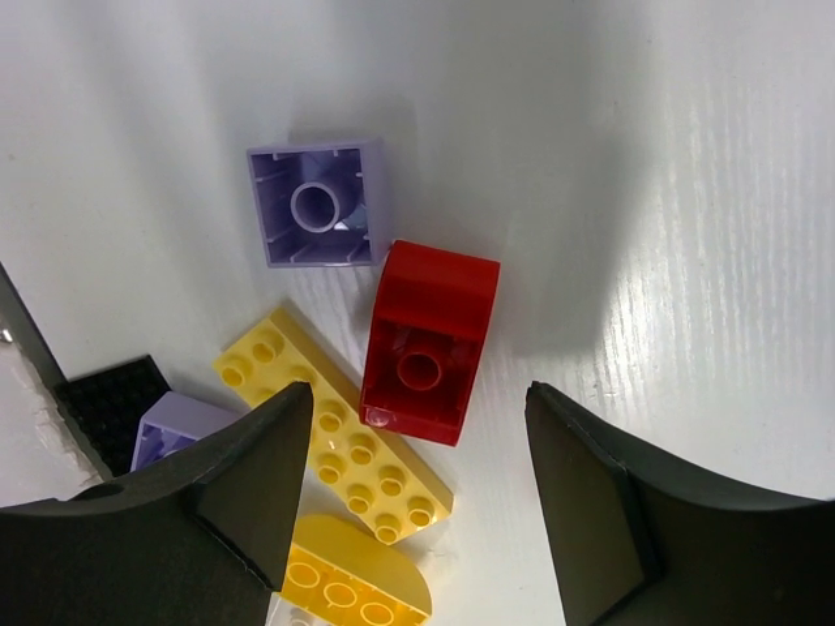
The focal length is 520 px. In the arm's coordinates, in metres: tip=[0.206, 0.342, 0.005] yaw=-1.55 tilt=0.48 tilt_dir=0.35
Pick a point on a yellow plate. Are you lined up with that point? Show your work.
Yellow plate: pixel (337, 425)
Spot straight below the gripper: (419, 388)
Error right in the image ≈ -0.031 m
Error up in the image ≈ -0.024 m
Image right, in the arm's axes = (cos(yaw), sin(yaw)) = (cos(-1.55), sin(-1.55)) = (0.021, -1.000)
Image up, in the arm's axes = (-sin(yaw), cos(yaw)) = (1.000, 0.021)
Move = error right · image right + error up · image up = -0.031 · (0.021, -1.000) + (-0.024) · (1.000, 0.021) = (-0.025, 0.030) m
Target = tip + move = (0.206, 0.342) + (-0.025, 0.030) = (0.181, 0.372) m
Length of the move = √((-0.025)² + 0.030²) = 0.039 m
Lined up (within 0.02 m)? 0.039 ≥ 0.02, so no
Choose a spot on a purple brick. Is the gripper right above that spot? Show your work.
Purple brick: pixel (320, 202)
Spot straight below the gripper: (419, 388)
Error right in the image ≈ -0.027 m
Error up in the image ≈ 0.054 m
Image right, in the arm's axes = (cos(yaw), sin(yaw)) = (cos(-1.55), sin(-1.55)) = (0.021, -1.000)
Image up, in the arm's axes = (-sin(yaw), cos(yaw)) = (1.000, 0.021)
Move = error right · image right + error up · image up = -0.027 · (0.021, -1.000) + 0.054 · (1.000, 0.021) = (0.053, 0.028) m
Target = tip + move = (0.206, 0.342) + (0.053, 0.028) = (0.259, 0.370) m
Length of the move = √(0.053² + 0.028²) = 0.060 m
Lined up (within 0.02 m)? 0.060 ≥ 0.02, so no
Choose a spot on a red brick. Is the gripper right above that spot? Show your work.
Red brick: pixel (432, 342)
Spot straight below the gripper: (419, 388)
Error right in the image ≈ 0.004 m
Error up in the image ≈ 0.015 m
Image right, in the arm's axes = (cos(yaw), sin(yaw)) = (cos(-1.55), sin(-1.55)) = (0.021, -1.000)
Image up, in the arm's axes = (-sin(yaw), cos(yaw)) = (1.000, 0.021)
Move = error right · image right + error up · image up = 0.004 · (0.021, -1.000) + 0.015 · (1.000, 0.021) = (0.015, -0.004) m
Target = tip + move = (0.206, 0.342) + (0.015, -0.004) = (0.221, 0.338) m
Length of the move = √(0.015² + (-0.004)²) = 0.016 m
Lined up (within 0.02 m)? 0.016 < 0.02, so yes
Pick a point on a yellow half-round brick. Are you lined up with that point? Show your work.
Yellow half-round brick: pixel (352, 586)
Spot straight below the gripper: (419, 388)
Error right in the image ≈ -0.026 m
Error up in the image ≈ -0.087 m
Image right, in the arm's axes = (cos(yaw), sin(yaw)) = (cos(-1.55), sin(-1.55)) = (0.021, -1.000)
Image up, in the arm's axes = (-sin(yaw), cos(yaw)) = (1.000, 0.021)
Move = error right · image right + error up · image up = -0.026 · (0.021, -1.000) + (-0.087) · (1.000, 0.021) = (-0.088, 0.024) m
Target = tip + move = (0.206, 0.342) + (-0.088, 0.024) = (0.118, 0.366) m
Length of the move = √((-0.088)² + 0.024²) = 0.091 m
Lined up (within 0.02 m)? 0.091 ≥ 0.02, so no
